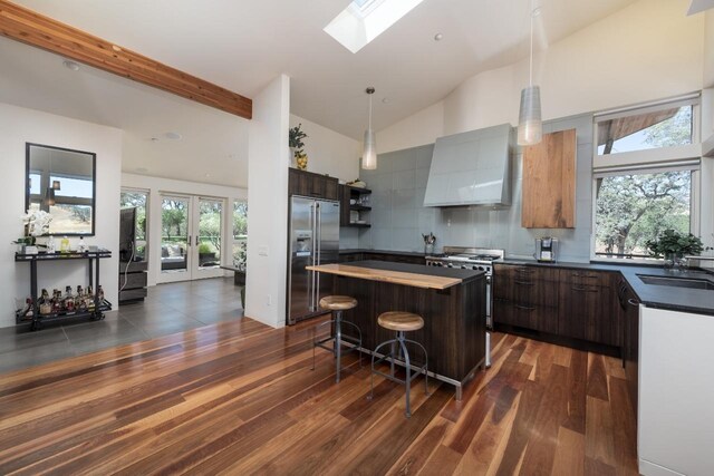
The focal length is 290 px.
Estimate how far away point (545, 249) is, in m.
3.686
